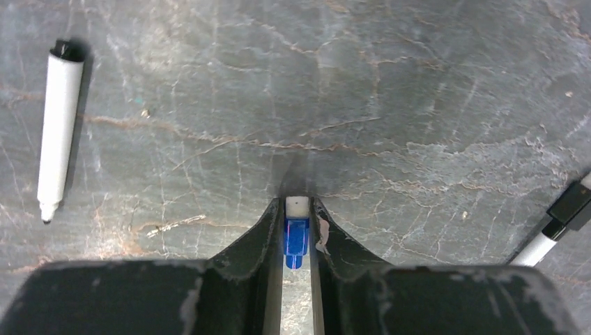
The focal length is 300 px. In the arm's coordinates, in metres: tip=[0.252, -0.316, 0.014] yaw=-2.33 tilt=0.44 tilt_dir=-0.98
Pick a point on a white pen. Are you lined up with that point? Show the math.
White pen: pixel (66, 57)
Going straight down, the gripper lands at: (296, 206)
Error right in the picture ≈ -0.082 m
Error up in the picture ≈ 0.071 m
Picture right, in the arm's axes = (cos(yaw), sin(yaw)) = (cos(-2.33), sin(-2.33)) = (-0.688, -0.725)
Picture up, in the arm's axes = (-sin(yaw), cos(yaw)) = (0.725, -0.688)
Move = error right × picture right + error up × picture up = -0.082 × (-0.688, -0.725) + 0.071 × (0.725, -0.688) = (0.108, 0.011) m
Target = tip + move = (0.252, -0.316) + (0.108, 0.011) = (0.360, -0.305) m
Distance to move = √(0.108² + 0.011²) = 0.109 m
Lined up (within 0.02 m)? 0.109 ≥ 0.02, so no
